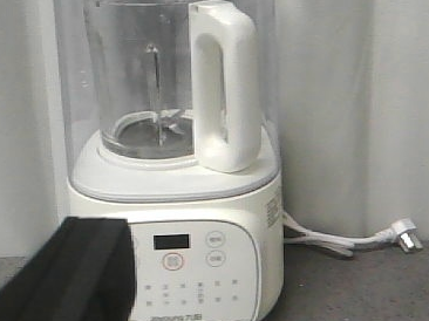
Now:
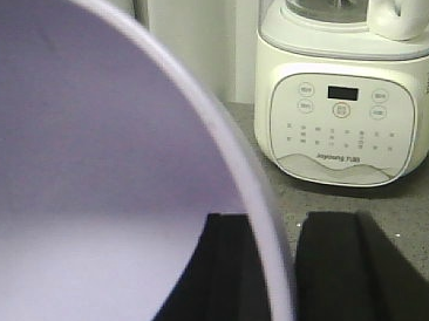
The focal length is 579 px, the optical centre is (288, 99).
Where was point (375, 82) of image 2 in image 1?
[208, 224]
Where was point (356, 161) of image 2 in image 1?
[198, 318]
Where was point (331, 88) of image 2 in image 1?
[157, 238]
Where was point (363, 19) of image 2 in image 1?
[191, 151]
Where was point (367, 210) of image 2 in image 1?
out of view
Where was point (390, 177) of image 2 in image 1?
out of view
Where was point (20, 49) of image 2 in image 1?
out of view
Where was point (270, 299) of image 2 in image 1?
out of view
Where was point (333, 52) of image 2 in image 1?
[155, 195]
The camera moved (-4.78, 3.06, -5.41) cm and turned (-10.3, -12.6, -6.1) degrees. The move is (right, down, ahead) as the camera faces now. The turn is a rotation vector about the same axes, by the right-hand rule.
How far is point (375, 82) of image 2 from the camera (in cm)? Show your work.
In image 1: (208, 224)
Lens distortion: small
Corrected for the turn = (208, 224) rotated by (10.3, 12.6, 6.1) degrees = (329, 115)
Disparity in x = 329 - 375 = -46 px
Pixels from centre = 329 - 288 = 41 px
Depth = (focal length × move right - pixels from centre × move ahead) / disparity = (579 × (-4.78) - 41 × (-5.41)) / (-46) = (-2767.62 - (-221.81)) / (-46) = -2545.81 / (-46) = 55.3 cm
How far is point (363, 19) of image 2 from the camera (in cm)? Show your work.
In image 1: (191, 151)
Lens distortion: small
Corrected for the turn = (191, 151) rotated by (10.3, 12.6, 6.1) degrees = (320, 43)
Disparity in x = 320 - 363 = -43 px
Pixels from centre = 320 - 288 = 32 px
Depth = (focal length × move right - pixels from centre × move ahead) / disparity = (579 × (-4.78) - 32 × (-5.41)) / (-43) = (-2767.62 - (-173.12)) / (-43) = -2594.5 / (-43) = 60.3 cm
